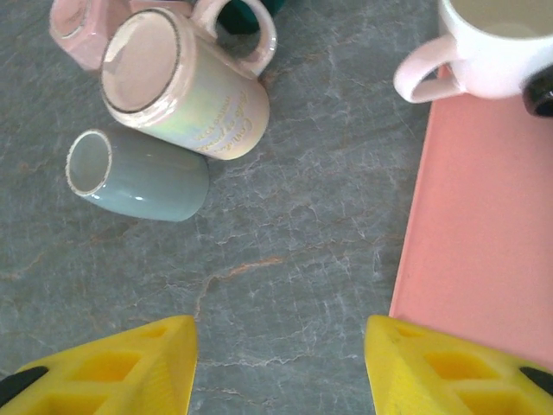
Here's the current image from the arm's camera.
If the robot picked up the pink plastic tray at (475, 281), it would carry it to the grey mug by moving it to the left in the frame.
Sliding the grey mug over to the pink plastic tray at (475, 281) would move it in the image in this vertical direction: down.
